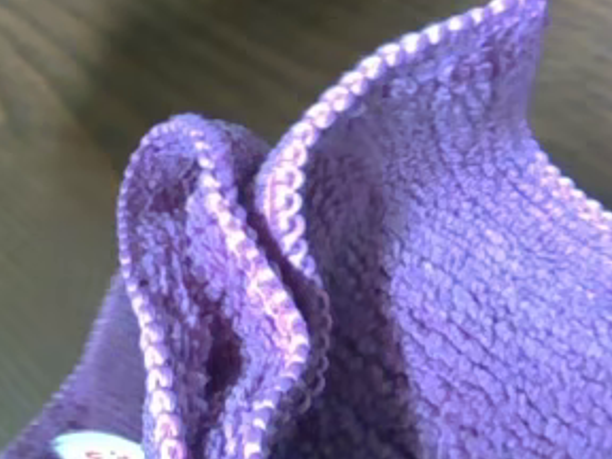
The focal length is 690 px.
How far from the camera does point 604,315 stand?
15.1 cm

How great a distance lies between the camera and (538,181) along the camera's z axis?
15.8cm

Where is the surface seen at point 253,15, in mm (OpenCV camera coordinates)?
(-17, -67, 220)

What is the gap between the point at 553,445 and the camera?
0.455 ft

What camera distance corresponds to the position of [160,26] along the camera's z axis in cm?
22.3

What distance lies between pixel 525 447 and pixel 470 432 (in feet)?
0.03

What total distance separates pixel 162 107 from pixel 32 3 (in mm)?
75

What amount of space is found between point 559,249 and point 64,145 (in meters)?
0.14

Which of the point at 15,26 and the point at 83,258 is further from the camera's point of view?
the point at 15,26

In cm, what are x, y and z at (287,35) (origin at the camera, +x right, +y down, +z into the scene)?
(-0.6, -5.9, 21.5)

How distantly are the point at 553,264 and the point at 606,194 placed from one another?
0.04 meters

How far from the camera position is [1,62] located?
225 mm

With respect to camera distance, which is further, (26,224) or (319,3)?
(319,3)

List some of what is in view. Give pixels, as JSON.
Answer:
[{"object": "white tag", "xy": [83, 455]}, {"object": "lilac cloth", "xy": [457, 370]}]

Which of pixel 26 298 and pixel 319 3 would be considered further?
pixel 319 3

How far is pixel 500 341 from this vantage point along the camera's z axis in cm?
14.6

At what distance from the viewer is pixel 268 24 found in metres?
0.22

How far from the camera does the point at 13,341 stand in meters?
0.18
